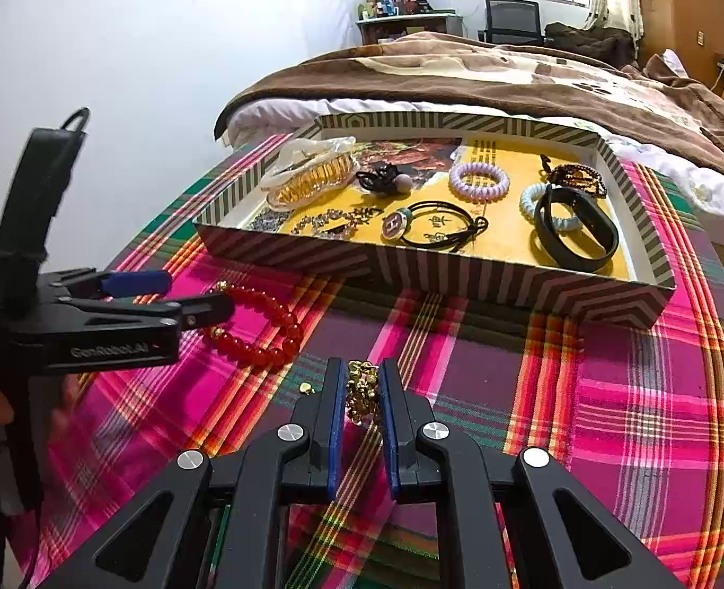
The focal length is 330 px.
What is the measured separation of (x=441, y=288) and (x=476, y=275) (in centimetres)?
2.4

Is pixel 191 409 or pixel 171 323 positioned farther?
pixel 191 409

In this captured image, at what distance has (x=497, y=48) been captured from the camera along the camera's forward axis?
50.18 inches

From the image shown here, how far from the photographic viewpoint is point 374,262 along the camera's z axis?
17.9 cm

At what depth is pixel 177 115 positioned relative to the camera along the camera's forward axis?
1.108 meters

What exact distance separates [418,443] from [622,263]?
7.69 inches

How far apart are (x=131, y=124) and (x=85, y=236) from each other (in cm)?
48.4

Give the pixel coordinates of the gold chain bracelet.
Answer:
(362, 390)

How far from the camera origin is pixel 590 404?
0.121 metres

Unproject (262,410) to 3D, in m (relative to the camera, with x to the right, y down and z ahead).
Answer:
(-0.049, 0.058, 0.151)

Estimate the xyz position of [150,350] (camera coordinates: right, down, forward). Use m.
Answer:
(-0.088, 0.024, 0.114)

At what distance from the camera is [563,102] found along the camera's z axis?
0.563 m

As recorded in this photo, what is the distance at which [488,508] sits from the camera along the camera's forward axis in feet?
0.171

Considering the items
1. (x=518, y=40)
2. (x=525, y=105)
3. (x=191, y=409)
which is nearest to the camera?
(x=191, y=409)

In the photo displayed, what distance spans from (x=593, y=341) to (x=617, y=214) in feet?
0.443

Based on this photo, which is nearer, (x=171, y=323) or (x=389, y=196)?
(x=171, y=323)

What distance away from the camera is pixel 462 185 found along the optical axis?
23.4 cm

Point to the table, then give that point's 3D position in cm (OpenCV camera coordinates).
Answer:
(626, 408), at (12.9, 5.6, 11.3)

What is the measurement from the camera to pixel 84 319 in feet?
0.324
